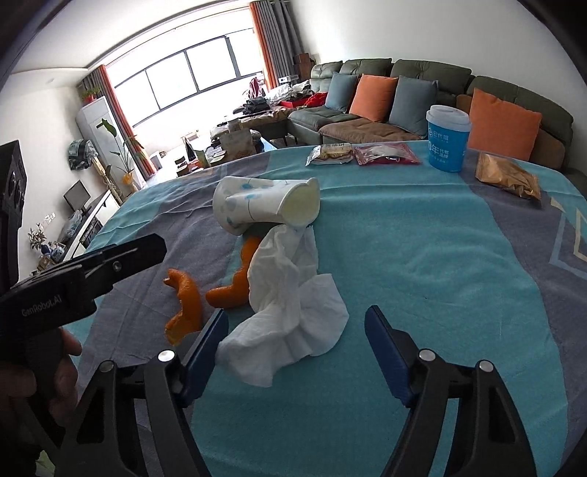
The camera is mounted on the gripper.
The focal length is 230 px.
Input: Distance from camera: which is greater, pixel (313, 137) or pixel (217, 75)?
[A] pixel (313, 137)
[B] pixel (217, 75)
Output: [B]
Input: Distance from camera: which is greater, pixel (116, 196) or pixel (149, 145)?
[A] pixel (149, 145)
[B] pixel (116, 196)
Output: [A]
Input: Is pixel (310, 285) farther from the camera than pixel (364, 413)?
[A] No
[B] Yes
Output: [B]
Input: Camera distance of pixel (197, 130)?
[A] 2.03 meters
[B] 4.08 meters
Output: [B]
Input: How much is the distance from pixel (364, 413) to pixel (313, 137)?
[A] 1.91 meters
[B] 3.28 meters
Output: [A]
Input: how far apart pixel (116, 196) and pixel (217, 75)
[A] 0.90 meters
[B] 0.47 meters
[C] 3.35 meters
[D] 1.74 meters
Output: [C]
